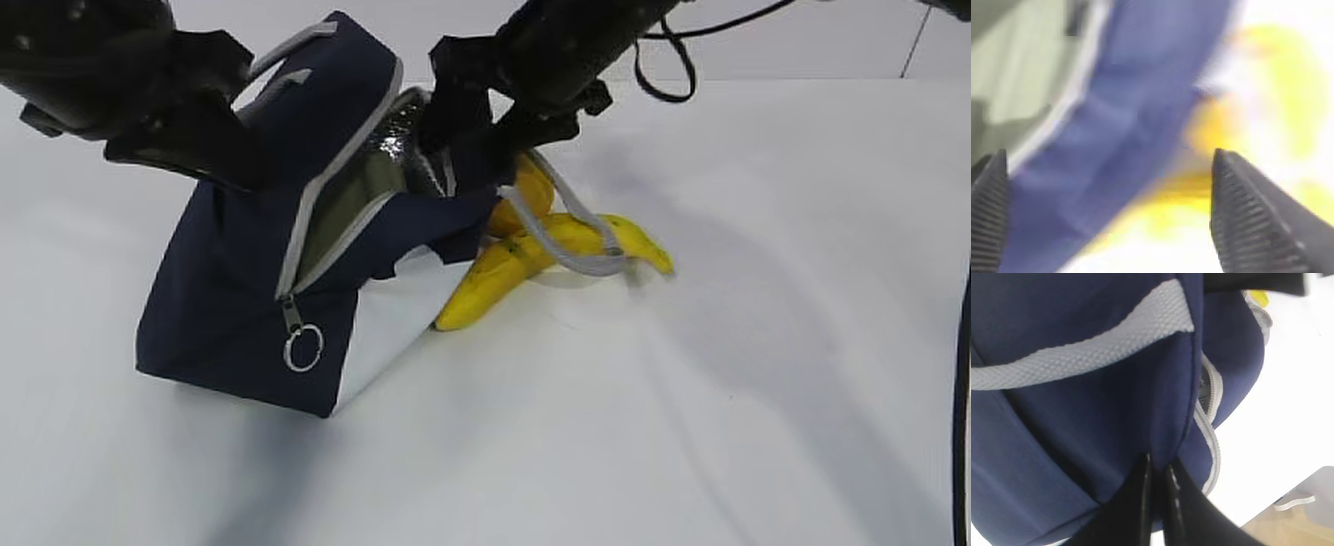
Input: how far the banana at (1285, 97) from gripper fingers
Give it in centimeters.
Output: 12.2
